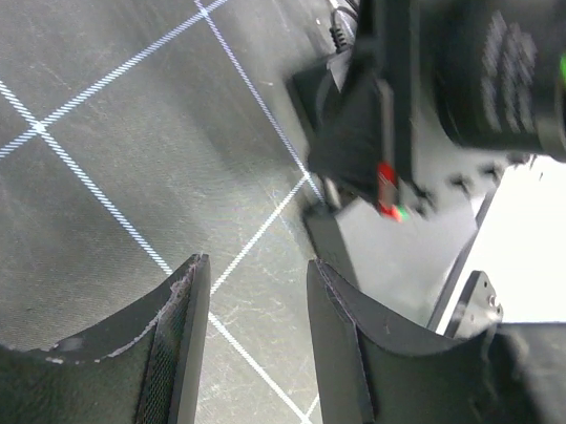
Taking depth into account, what's the distance between the surface at (314, 99) and the surface at (315, 288)?
Close to 153 mm.
Which is the closer of the two, the surface at (294, 138) or the surface at (192, 320)?
The surface at (192, 320) is in front.
Determine whether the surface at (533, 163) or the surface at (182, 337) is closer to the camera.
The surface at (182, 337), I think.
depth check: the surface at (393, 94) vs the surface at (314, 99), which is farther
It would be the surface at (314, 99).
the depth at the surface at (315, 288)?
It's 124 mm away.
